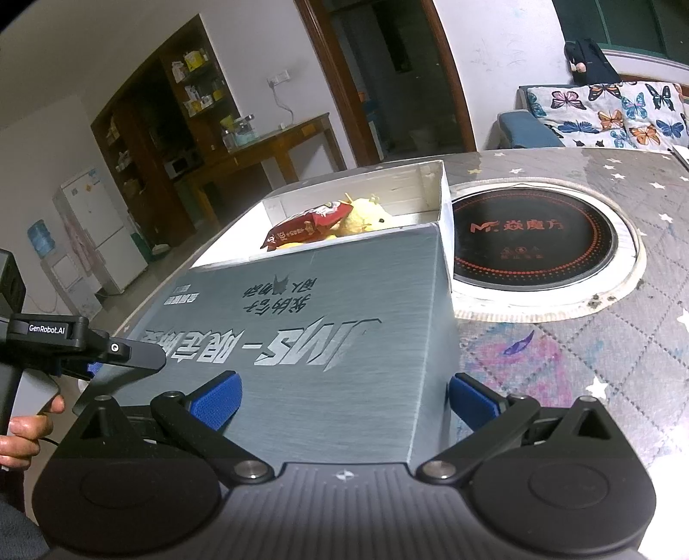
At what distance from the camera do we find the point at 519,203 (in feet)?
1.125

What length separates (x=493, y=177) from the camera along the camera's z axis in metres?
0.426

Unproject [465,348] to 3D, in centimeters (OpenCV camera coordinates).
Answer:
(8.4, 3.4, 20.5)

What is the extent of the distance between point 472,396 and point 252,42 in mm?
2586

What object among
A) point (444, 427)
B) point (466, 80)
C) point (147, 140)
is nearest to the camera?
point (444, 427)

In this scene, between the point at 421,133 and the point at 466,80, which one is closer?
the point at 466,80

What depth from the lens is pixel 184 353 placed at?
19.6 cm

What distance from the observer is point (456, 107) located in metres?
1.639

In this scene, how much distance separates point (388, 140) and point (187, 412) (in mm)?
3922

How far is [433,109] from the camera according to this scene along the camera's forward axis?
10.258 feet

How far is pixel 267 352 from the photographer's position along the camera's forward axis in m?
0.167

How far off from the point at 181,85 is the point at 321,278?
3067mm

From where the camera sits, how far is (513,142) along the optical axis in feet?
3.309

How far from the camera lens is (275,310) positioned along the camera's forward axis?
0.196 meters

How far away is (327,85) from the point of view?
1.818 m

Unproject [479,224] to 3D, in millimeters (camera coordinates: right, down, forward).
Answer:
(156, -85, 336)

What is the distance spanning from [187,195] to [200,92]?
5.145 feet

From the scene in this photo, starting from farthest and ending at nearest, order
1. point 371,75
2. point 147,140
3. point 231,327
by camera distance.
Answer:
point 371,75 > point 147,140 > point 231,327

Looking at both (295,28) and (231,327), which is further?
(295,28)

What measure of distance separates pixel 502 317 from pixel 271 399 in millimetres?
172

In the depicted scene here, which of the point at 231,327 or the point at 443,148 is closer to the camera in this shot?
the point at 231,327

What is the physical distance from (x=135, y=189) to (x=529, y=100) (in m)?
4.010

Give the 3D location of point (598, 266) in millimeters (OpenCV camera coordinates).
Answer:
(227, -28, 215)
